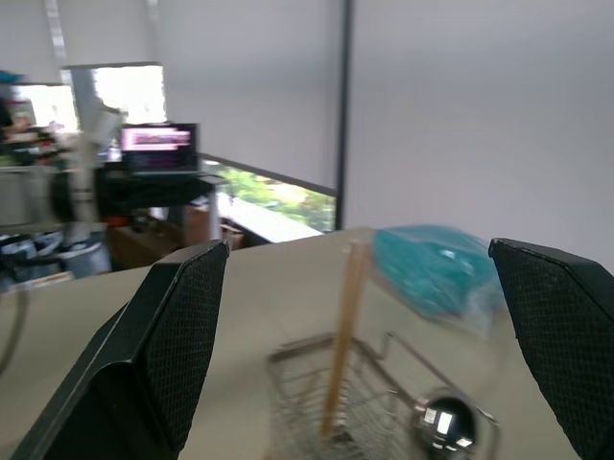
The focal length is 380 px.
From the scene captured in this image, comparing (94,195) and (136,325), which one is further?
(94,195)

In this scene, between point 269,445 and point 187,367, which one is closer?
point 187,367

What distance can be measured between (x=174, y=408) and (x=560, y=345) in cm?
7.5

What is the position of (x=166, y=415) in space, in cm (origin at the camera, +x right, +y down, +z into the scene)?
(-2.3, 3.2, 6.5)

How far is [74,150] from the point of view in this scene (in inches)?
12.46

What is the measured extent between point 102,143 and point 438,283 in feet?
1.64

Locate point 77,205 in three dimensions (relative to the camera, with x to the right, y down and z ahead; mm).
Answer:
(-194, -21, 324)

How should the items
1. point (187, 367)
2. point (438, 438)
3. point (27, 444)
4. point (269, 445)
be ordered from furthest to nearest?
point (269, 445) > point (438, 438) > point (187, 367) > point (27, 444)

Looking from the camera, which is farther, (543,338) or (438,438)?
(438,438)

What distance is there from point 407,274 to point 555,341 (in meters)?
0.59

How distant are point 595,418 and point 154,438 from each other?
0.253 ft

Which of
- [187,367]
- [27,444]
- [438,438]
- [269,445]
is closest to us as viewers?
[27,444]

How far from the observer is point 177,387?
68mm

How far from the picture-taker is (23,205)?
12.33 inches

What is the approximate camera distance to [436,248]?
648 millimetres

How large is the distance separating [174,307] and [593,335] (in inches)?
2.93

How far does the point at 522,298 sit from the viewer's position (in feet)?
0.29

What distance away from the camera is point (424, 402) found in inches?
10.38

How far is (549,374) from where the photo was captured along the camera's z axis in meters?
0.08

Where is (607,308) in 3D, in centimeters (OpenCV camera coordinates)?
(5.2, 1.3, 6.4)

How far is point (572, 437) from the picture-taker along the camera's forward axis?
0.07 m

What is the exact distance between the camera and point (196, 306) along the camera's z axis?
0.08 metres
